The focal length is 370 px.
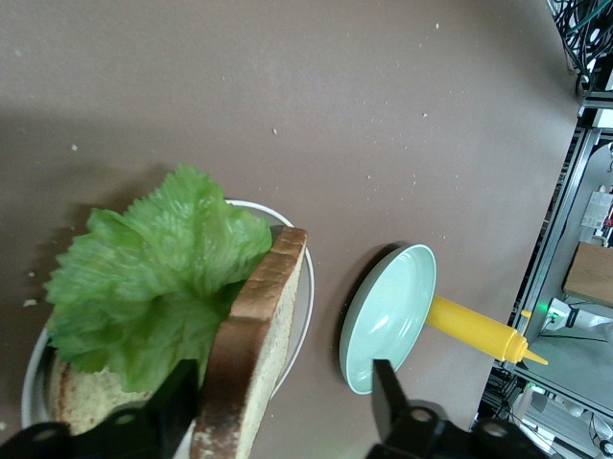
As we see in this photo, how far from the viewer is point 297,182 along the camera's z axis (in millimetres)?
301

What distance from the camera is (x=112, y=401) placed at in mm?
212

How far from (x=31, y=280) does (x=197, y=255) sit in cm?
8.1

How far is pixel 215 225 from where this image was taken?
198 mm

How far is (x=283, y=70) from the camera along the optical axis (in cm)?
25.8

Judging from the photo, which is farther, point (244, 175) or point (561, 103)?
point (561, 103)

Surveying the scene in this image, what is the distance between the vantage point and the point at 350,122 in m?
0.33

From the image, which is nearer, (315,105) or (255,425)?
(255,425)

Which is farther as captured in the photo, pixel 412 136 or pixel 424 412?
pixel 412 136

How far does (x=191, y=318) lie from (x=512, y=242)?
3.233 ft

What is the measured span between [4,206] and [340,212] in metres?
0.25

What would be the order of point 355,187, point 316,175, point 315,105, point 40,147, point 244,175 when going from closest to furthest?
point 40,147 < point 244,175 < point 315,105 < point 316,175 < point 355,187

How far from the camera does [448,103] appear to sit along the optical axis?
0.46 metres

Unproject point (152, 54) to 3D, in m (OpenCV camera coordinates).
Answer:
(-0.080, -0.091, 0.193)

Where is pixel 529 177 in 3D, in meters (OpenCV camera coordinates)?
(0.543, -0.126, 0.897)

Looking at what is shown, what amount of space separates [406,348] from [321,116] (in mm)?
379

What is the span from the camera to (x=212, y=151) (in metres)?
0.24

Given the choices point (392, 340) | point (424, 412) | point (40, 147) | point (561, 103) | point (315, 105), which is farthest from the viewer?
point (561, 103)

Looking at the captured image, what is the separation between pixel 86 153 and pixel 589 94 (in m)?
1.35

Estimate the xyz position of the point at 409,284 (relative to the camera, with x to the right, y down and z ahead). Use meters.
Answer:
(0.143, 0.076, 0.515)

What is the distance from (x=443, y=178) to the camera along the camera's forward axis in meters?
0.51

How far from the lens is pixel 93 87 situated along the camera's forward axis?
0.584 ft

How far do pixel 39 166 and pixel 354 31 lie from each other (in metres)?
0.24
